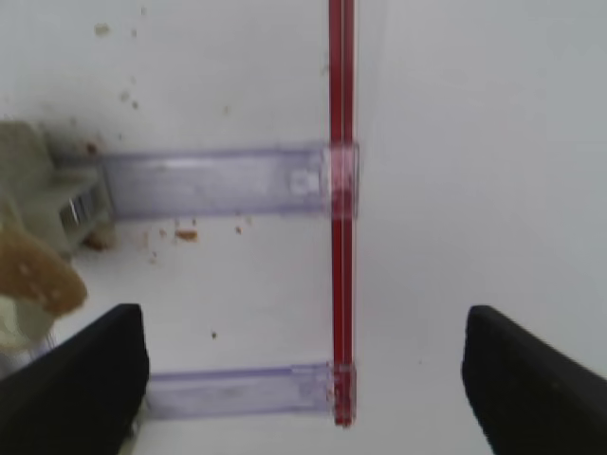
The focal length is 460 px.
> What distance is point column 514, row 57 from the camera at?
About 20 cm
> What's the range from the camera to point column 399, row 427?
About 29 cm
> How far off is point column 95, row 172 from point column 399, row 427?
About 23 cm
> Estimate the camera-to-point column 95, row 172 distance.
About 21 cm
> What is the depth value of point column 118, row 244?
About 23 cm
